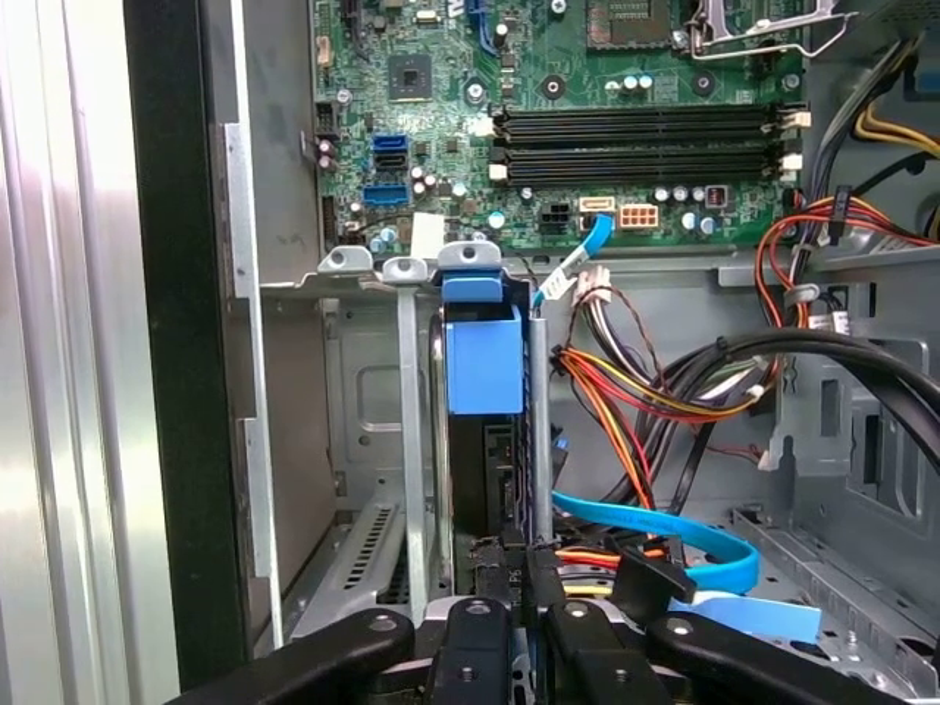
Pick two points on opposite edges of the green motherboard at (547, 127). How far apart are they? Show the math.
True size: about 22.6 cm
Edge pixels: (315, 127), (765, 127)
Apparent size = 765 - 315 = 450 px
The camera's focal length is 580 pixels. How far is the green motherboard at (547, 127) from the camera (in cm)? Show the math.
Distance from the camera = focal length * true size / apparent size = 580 * 22.6 / 450 = 29.1 cm
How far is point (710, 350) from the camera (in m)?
0.26
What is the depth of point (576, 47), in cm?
29.1
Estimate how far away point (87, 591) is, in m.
0.34
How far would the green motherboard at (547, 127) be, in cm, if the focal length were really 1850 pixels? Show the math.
Distance from the camera = focal length * true size / apparent size = 1850 * 22.6 / 450 = 92.9 cm
